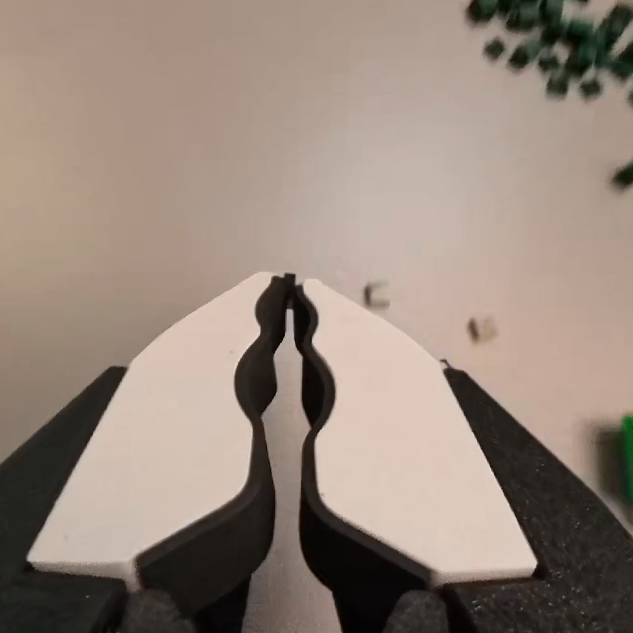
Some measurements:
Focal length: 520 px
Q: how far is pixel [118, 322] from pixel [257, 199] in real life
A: ~7.0cm
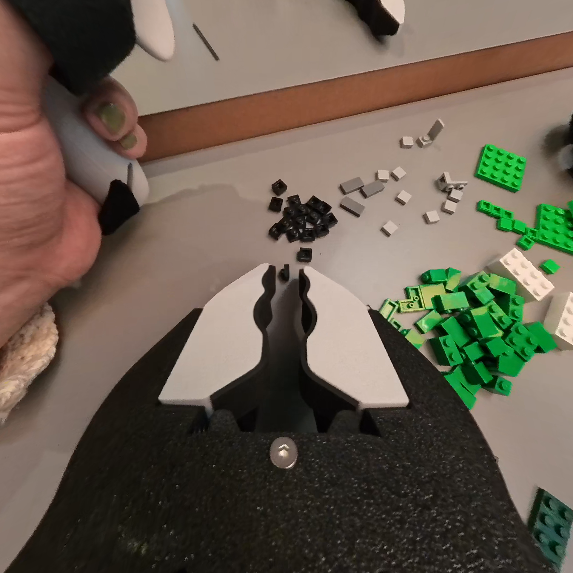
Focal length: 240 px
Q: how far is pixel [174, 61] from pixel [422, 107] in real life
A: ~19.1cm
